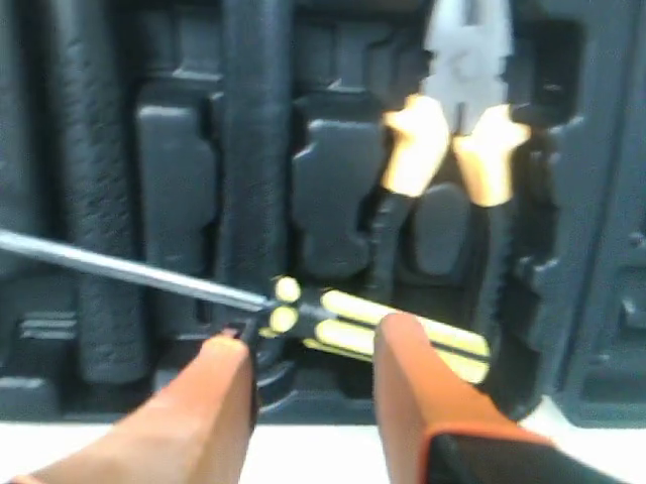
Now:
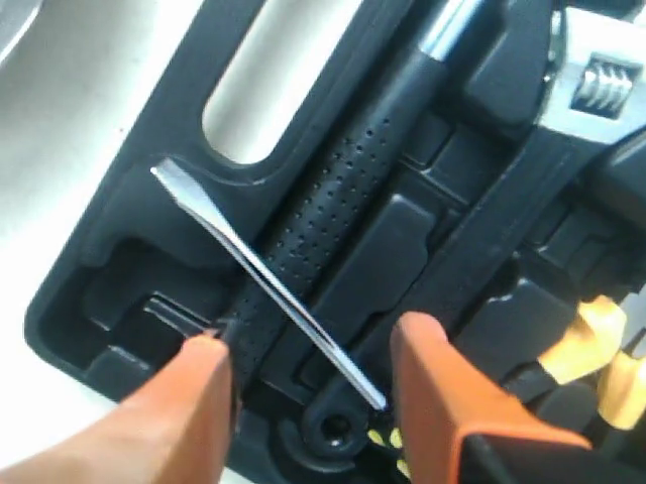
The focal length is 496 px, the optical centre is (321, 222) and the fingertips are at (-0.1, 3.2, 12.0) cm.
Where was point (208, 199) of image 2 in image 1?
out of view
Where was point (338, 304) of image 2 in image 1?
[168, 237]
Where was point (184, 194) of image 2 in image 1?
out of view
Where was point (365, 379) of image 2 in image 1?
[242, 291]
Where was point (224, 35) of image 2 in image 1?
out of view
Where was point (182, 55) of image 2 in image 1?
out of view
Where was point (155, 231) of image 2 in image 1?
out of view
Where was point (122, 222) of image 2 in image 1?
out of view
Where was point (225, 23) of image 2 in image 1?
out of view
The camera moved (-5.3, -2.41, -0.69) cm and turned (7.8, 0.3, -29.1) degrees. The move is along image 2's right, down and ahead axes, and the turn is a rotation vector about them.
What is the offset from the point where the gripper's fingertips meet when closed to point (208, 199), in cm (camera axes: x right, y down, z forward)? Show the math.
In image 1: out of view, so can't triangulate
Estimated depth ≈ 13.4 cm
Right of the camera = (x − centre x) × depth ÷ focal length = (208 − 321) × 13.4 ÷ 496 = -3.1 cm
Down from the camera = (y − centre y) × depth ÷ focal length = (199 − 222) × 13.4 ÷ 496 = -0.6 cm
From the fingertips = (right, down, depth) − fingertips = (-3.1, -0.6, 13.4) − (-0.1, 3.2, 12.0) = (-3.0, -3.8, 1.4) cm
Between the fingers? no
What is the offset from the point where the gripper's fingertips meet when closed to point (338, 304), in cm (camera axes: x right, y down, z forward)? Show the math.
In image 1: (168, 237)
Lens distortion: small
Corrected for the turn = (168, 237) rotated by (-7.8, -0.3, 29.1) degrees = (160, 225)
Parallax in x = 160 − 338 = -178 px
Pixels from centre = 160 − 321 = -161 px
Depth = (focal length × move right − pixels from centre × move ahead) ÷ parallax = (496 × (-5.3) − (-161) × (-0.69)) ÷ (-178) = (-2628.8 − 111.09) ÷ (-178) = -2739.89 ÷ (-178) = 15.4 cm
Right of the camera = (x − centre x) × depth ÷ focal length = (338 − 321) × 15.4 ÷ 496 = 0.5 cm
Down from the camera = (y − centre y) × depth ÷ focal length = (304 − 222) × 15.4 ÷ 496 = 2.5 cm
From the fingertips = (right, down, depth) − fingertips = (0.5, 2.5, 15.4) − (-0.1, 3.2, 12.0) = (0.6, -0.7, 3.4) cm
Between the fingers? no
